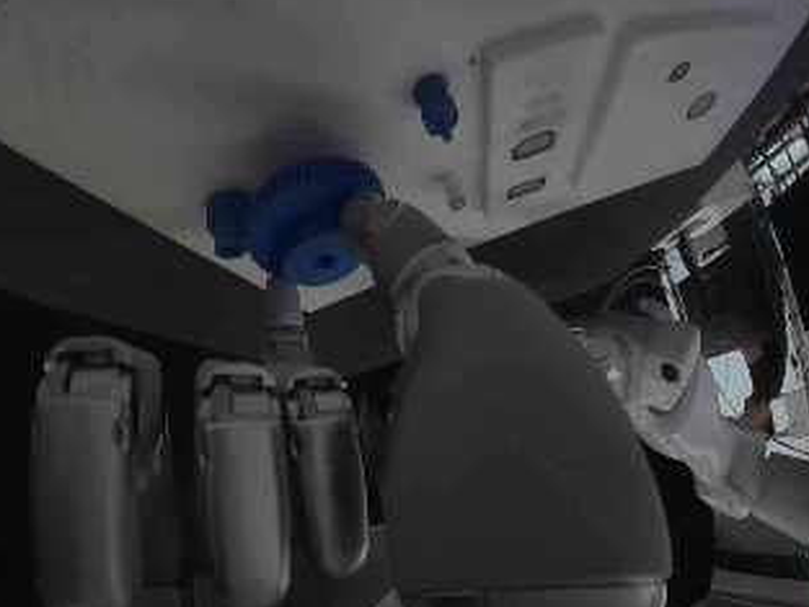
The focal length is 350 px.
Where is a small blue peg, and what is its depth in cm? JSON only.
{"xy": [435, 104], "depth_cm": 11.9}
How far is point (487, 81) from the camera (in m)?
0.120
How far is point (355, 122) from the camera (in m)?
0.132
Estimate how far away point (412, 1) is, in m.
0.089
